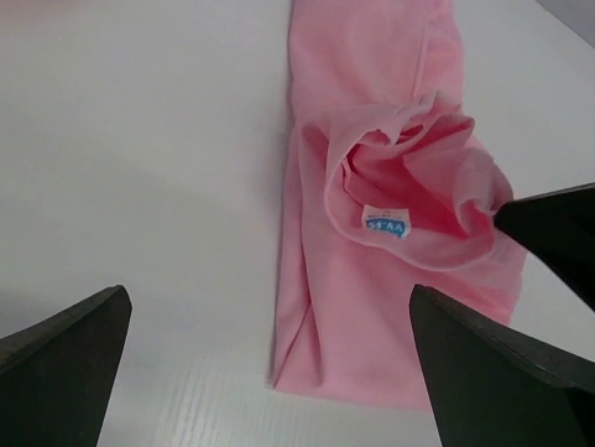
Prompt: Is it the surface at (302, 42) or the surface at (358, 307) that's farther from the camera?
Response: The surface at (302, 42).

Prompt: Please determine how far apart the pink t-shirt at (370, 271) and the surface at (241, 446) are. I need it in cm.
Response: roughly 11.7 cm

Prompt: What distance separates the pink t-shirt at (370, 271) from the camera (cm)?
Response: I'd say 28.0 cm.

Prompt: the depth at the surface at (177, 416) (cm)?
Response: About 23.3 cm.

